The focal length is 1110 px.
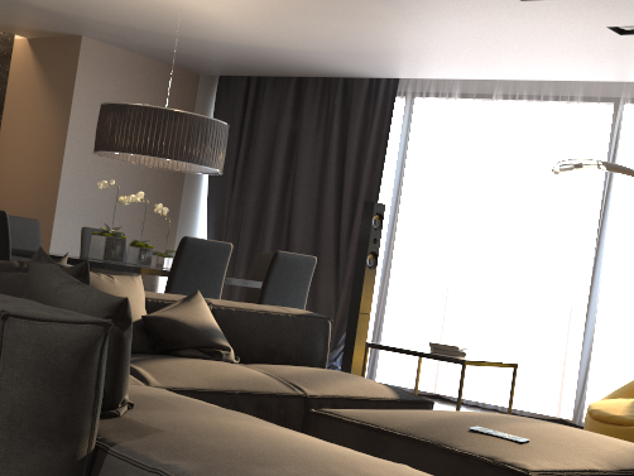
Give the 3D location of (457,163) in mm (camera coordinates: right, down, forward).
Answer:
(1148, -606, 8969)

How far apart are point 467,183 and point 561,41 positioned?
7.37ft

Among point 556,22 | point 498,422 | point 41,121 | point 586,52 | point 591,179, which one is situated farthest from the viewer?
point 41,121

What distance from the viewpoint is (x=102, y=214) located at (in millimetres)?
9499

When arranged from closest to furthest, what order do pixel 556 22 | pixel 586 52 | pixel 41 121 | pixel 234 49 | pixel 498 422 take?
pixel 498 422, pixel 556 22, pixel 586 52, pixel 234 49, pixel 41 121

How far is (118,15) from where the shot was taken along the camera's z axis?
322 inches

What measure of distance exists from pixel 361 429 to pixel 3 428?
58.1 inches

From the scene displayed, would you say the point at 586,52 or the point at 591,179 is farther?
the point at 591,179

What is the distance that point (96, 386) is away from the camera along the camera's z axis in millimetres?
2643

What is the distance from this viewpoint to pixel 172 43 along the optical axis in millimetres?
8910

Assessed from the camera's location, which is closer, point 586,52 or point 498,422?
point 498,422

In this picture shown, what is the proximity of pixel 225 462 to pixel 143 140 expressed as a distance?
176 inches

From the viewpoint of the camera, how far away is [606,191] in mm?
8079

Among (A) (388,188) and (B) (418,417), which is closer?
(B) (418,417)

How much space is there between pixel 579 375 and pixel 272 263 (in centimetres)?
279

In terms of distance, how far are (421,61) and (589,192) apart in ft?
5.27

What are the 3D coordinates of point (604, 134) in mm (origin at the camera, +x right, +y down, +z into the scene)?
(2162, -781, 8200)

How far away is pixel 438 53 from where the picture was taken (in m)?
7.71

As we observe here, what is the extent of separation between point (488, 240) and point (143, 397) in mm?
5769

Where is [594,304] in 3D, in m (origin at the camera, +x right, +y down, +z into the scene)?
(2.06, 0.50, 8.09)

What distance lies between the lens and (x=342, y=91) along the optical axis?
31.1 ft

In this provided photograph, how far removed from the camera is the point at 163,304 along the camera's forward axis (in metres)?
4.87

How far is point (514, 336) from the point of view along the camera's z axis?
843 centimetres
